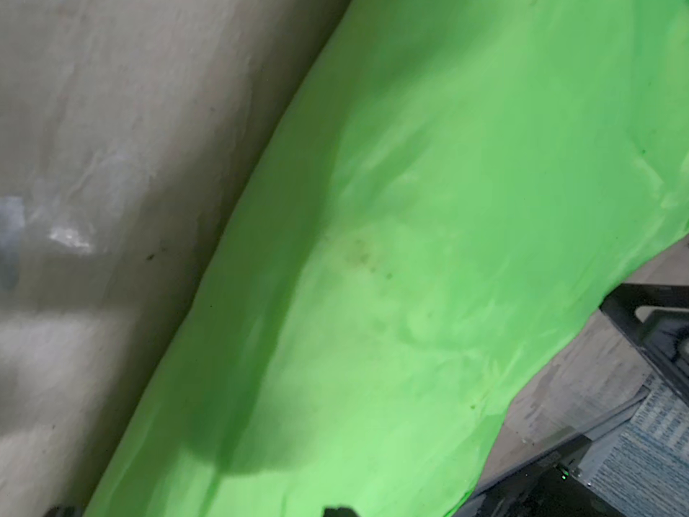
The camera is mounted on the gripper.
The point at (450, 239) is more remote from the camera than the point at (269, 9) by 2.5 cm.
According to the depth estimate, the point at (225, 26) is 8.9 cm from the camera.
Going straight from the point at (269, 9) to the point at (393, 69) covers 2.6 cm.
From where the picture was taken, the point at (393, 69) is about 9.4 cm away.
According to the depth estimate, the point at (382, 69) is 9.3 cm from the camera.
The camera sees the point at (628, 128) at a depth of 15.8 cm.
